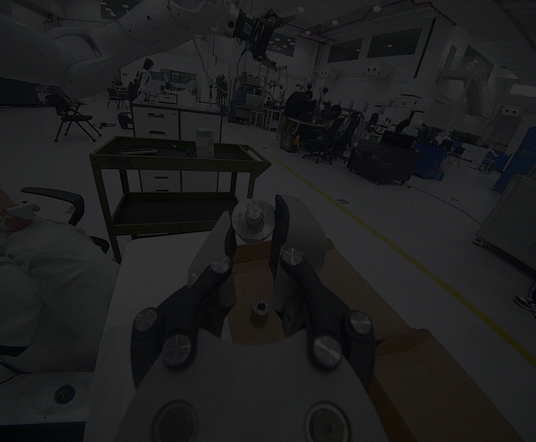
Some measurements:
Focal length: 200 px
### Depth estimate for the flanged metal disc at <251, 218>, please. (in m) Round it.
About 0.1 metres from the camera.

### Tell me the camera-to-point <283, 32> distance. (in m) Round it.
Close to 5.8 metres.

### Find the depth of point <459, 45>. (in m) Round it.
The camera is 4.1 metres from point <459, 45>.

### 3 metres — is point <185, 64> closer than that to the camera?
Nope.

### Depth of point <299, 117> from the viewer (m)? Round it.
It's roughly 4.1 metres from the lens.

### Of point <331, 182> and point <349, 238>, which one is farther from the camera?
It would be point <331, 182>.

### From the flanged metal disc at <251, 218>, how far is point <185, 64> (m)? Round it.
Best guess: 7.4 metres.

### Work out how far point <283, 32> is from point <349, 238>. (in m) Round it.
The distance is about 6.9 metres.

